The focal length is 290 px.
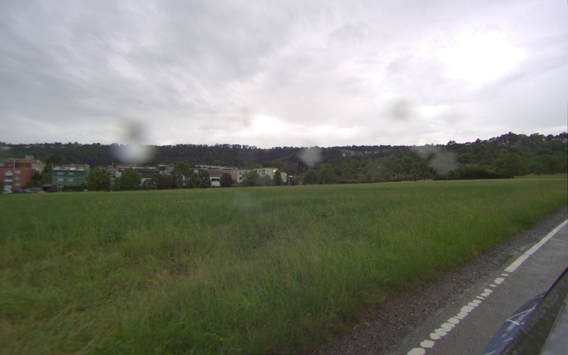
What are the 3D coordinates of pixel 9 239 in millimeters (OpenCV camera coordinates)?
(-4301, 992, 4659)

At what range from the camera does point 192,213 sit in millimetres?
7870

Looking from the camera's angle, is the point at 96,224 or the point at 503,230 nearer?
the point at 96,224

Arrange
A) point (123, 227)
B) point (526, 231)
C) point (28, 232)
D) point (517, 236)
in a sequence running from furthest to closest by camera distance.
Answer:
1. point (526, 231)
2. point (517, 236)
3. point (123, 227)
4. point (28, 232)

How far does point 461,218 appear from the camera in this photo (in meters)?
7.62

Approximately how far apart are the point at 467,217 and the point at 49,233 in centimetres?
972

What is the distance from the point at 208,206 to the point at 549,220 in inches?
459

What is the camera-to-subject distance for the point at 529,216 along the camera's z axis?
9175 mm

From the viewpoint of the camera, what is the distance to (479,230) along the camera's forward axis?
6.81 meters

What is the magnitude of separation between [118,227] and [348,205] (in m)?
6.63

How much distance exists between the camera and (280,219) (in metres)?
7.41

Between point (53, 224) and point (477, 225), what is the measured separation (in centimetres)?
985

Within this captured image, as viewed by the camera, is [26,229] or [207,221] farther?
[207,221]

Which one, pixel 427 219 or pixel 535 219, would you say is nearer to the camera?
pixel 427 219

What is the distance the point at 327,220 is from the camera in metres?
7.72

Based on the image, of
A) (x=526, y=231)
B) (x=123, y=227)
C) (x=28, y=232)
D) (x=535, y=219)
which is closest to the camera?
(x=28, y=232)

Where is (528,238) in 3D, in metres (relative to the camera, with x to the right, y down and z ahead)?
(6.13, 1.52, 7.26)

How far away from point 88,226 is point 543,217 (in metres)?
13.8

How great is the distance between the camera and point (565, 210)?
1305 centimetres

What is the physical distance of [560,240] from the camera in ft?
22.5

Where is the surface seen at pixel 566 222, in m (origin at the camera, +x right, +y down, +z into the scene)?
(9.39, 1.53, 9.62)

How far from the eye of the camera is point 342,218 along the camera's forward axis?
748 centimetres

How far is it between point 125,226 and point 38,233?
1.44 m
